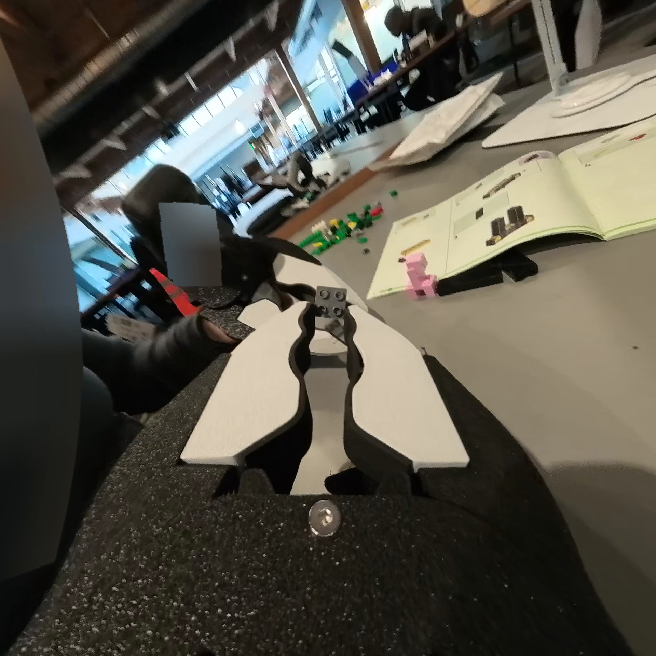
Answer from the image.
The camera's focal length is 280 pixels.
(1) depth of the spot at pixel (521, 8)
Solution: 1.462 m from the camera.
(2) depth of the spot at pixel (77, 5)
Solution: 3.092 m from the camera.
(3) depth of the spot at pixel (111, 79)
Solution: 3.564 m from the camera.
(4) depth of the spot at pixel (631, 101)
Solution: 0.292 m from the camera.
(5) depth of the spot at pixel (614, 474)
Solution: 0.111 m from the camera.
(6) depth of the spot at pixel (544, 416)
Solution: 0.138 m from the camera.
